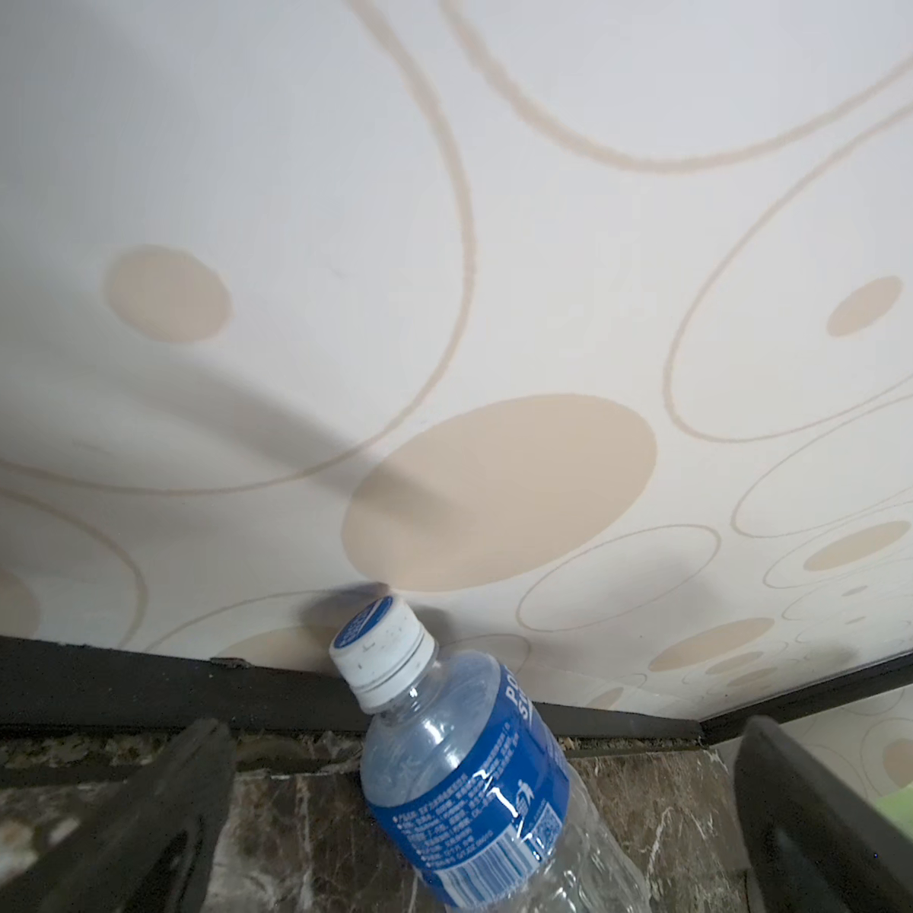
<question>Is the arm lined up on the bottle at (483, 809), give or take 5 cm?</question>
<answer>nope</answer>
